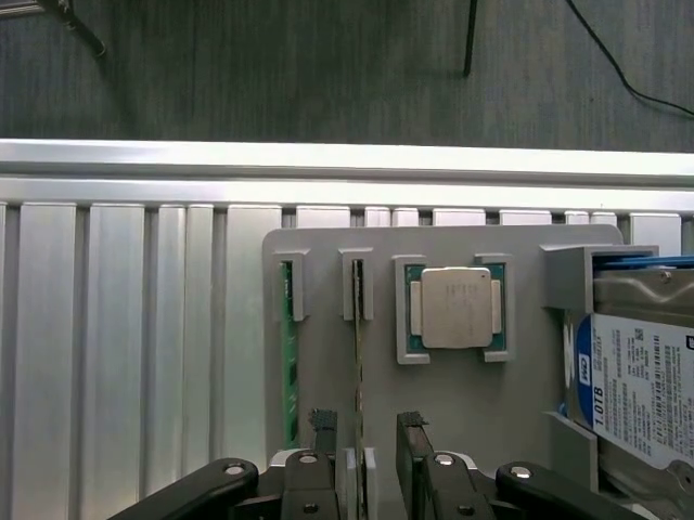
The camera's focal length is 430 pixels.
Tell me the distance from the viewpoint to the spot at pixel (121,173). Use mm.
252 mm

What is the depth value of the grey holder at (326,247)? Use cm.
24.2 cm

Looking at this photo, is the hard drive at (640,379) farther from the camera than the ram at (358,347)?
no

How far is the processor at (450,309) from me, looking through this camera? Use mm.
228 mm

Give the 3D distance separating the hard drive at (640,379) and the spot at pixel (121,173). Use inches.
11.3 in

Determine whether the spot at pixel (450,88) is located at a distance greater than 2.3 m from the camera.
no

